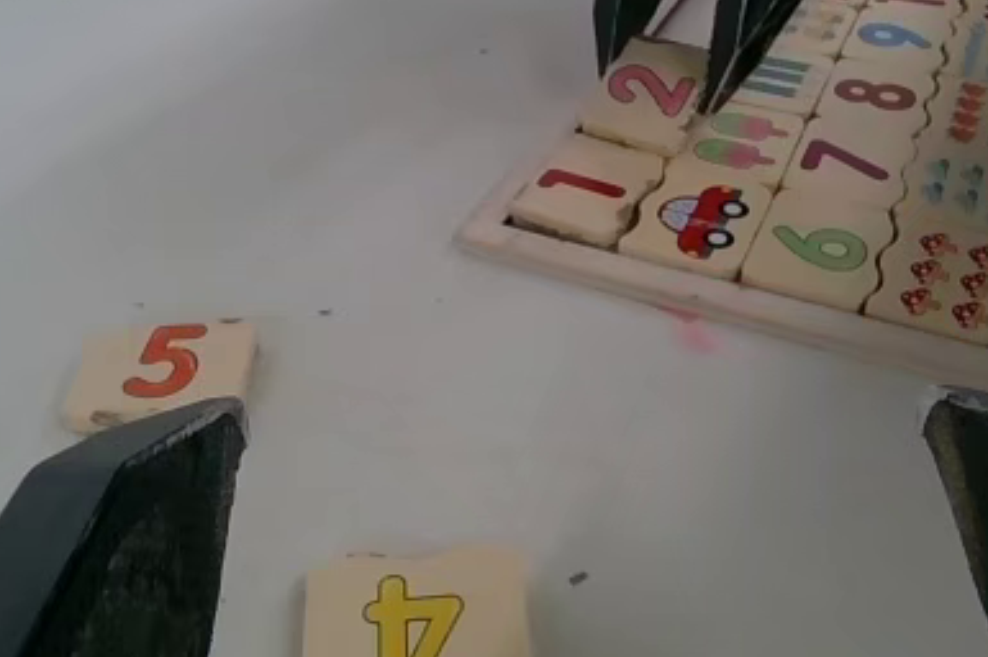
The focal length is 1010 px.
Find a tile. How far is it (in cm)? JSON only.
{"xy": [409, 637], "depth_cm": 15.4}
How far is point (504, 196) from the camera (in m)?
0.25
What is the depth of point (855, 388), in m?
0.20
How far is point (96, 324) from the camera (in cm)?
21.8
